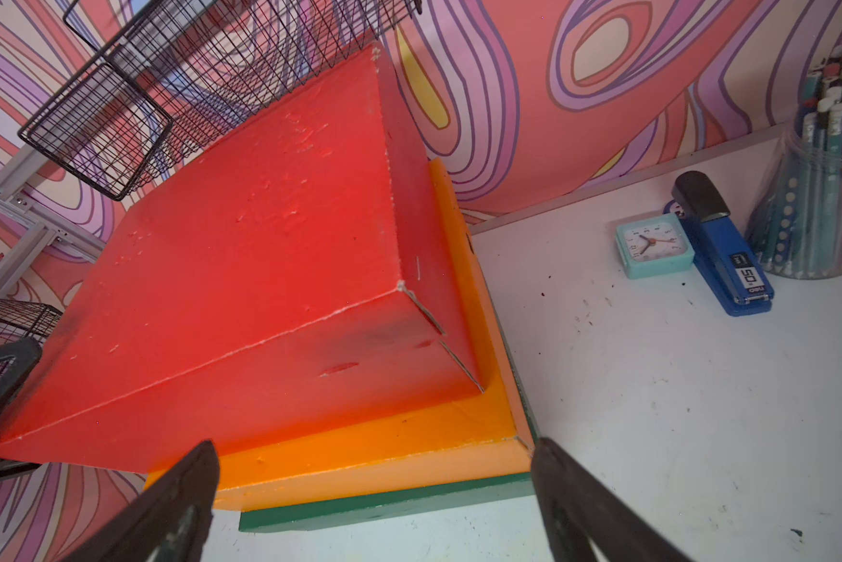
gripper tip distance to the blue stapler at pixel <727, 264> = 440 millimetres
